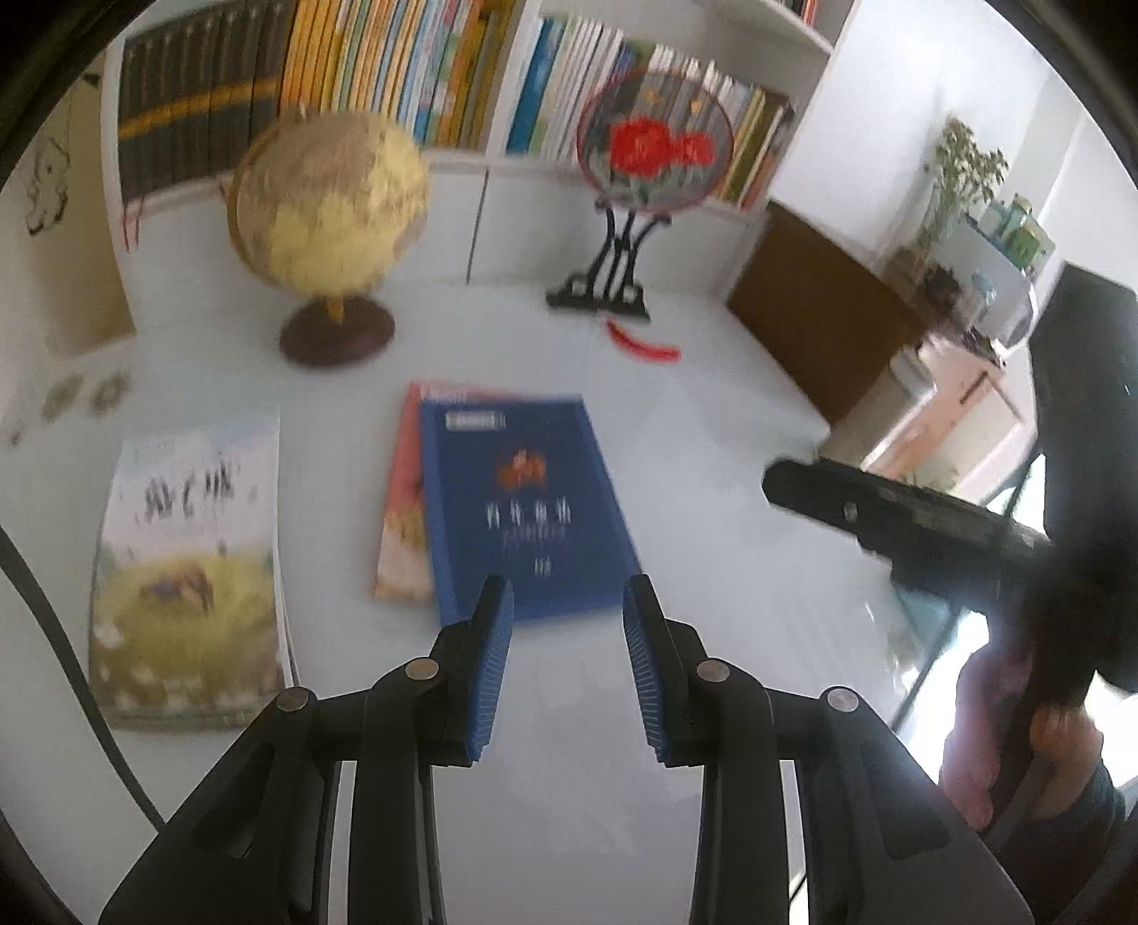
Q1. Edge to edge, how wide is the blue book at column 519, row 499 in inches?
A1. 6.4 inches

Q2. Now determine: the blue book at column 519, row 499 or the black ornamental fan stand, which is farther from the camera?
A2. the black ornamental fan stand

